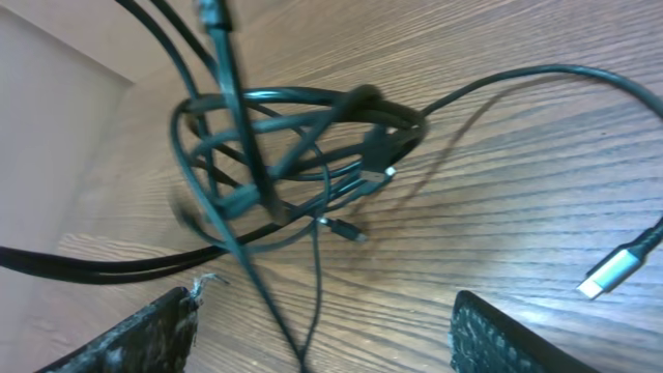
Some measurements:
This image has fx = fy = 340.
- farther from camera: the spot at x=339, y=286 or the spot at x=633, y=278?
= spot at x=339, y=286
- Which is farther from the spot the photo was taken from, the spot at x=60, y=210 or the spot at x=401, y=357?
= spot at x=60, y=210
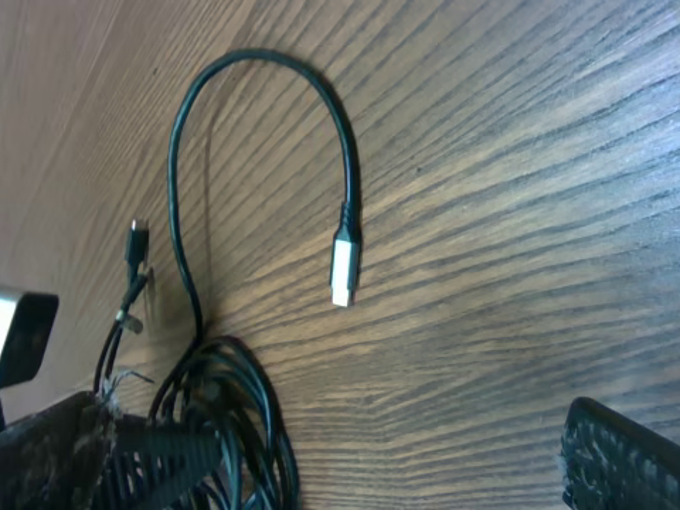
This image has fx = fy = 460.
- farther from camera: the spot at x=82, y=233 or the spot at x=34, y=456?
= spot at x=82, y=233
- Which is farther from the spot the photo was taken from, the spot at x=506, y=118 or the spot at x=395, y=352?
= spot at x=395, y=352
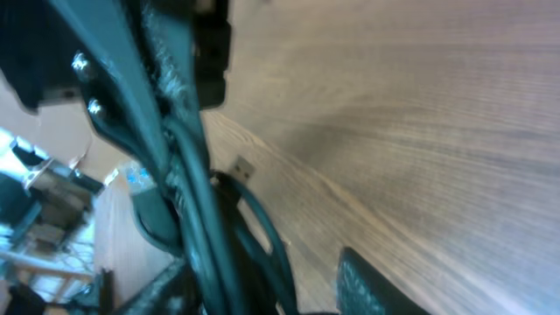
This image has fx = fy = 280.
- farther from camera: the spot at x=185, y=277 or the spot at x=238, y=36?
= spot at x=238, y=36
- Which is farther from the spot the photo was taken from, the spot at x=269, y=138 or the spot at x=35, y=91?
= spot at x=269, y=138
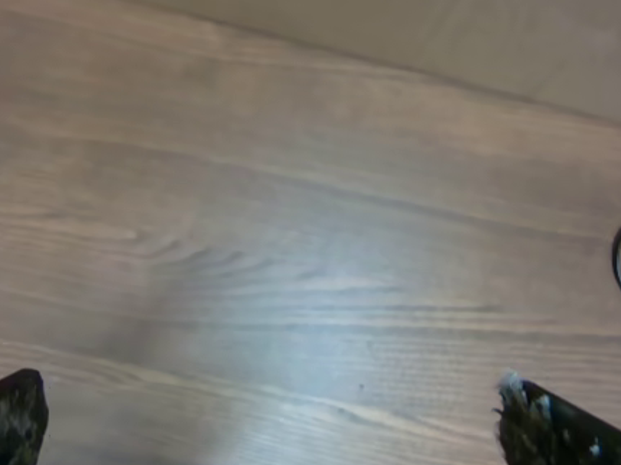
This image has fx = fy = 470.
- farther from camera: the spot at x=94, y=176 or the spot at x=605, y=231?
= spot at x=605, y=231
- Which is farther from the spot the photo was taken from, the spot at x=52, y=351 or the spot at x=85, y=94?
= spot at x=85, y=94
